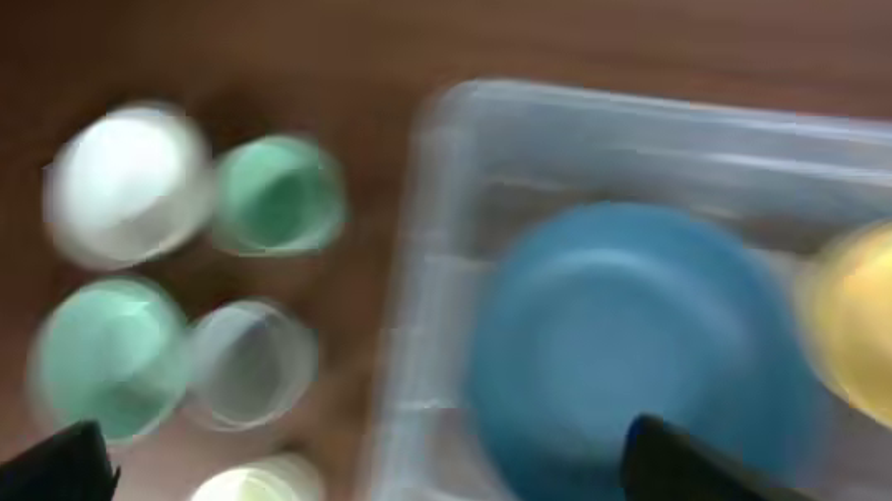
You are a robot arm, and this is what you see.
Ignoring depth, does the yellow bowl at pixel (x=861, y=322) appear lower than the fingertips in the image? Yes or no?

No.

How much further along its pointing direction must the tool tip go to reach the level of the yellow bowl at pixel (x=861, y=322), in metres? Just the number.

0.211

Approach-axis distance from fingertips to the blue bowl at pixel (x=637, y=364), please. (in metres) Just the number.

0.221

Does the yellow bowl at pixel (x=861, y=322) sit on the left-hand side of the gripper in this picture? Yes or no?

No.

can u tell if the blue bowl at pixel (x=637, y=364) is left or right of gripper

right

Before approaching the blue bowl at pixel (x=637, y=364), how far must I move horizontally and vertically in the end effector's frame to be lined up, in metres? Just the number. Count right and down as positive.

(0.177, 0.151)

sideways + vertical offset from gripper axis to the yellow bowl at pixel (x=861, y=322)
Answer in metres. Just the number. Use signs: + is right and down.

(0.306, 0.112)

